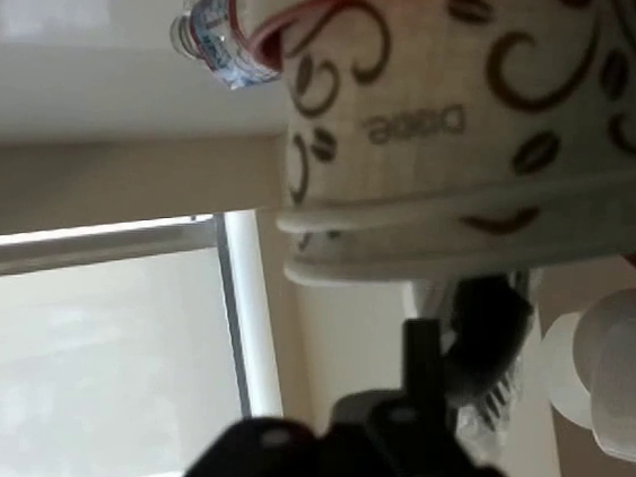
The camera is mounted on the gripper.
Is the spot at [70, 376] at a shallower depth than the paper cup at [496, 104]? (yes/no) no
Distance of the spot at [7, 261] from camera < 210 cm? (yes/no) yes
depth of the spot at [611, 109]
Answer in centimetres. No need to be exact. 12 cm
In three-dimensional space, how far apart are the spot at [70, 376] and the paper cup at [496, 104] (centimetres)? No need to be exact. 105 cm
